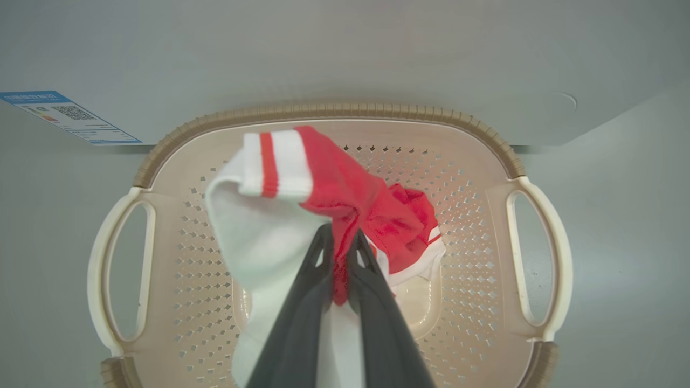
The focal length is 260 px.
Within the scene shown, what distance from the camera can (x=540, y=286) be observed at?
0.360 m

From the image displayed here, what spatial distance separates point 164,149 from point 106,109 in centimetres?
9.4

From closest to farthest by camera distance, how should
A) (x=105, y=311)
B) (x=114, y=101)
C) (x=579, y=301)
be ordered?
1. (x=105, y=311)
2. (x=114, y=101)
3. (x=579, y=301)

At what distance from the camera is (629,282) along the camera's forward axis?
39.2 centimetres

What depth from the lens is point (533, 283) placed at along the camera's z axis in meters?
0.356

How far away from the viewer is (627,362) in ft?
1.223

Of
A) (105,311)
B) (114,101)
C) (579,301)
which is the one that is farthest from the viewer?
(579,301)

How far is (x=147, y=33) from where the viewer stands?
6.09 inches

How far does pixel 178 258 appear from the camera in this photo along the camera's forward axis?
20.7 cm

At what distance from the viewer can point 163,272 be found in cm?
19.2

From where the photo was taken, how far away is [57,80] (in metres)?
0.169

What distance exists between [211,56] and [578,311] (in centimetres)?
54.1

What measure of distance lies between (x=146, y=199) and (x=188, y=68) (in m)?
0.098

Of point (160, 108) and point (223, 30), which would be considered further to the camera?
point (160, 108)

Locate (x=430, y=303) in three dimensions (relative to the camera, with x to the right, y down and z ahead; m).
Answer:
(0.098, 0.112, 0.301)

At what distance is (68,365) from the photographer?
232 mm

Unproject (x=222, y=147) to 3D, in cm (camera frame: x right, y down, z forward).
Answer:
(-9.6, -4.6, 20.4)

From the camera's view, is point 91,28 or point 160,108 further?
point 160,108

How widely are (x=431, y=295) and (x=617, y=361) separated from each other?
1.143ft

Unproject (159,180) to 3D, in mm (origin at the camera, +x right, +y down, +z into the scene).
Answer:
(-130, -18, 182)

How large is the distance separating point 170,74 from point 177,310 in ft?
0.586

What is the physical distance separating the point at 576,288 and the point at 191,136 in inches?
20.50

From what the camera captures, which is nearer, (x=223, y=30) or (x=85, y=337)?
(x=223, y=30)
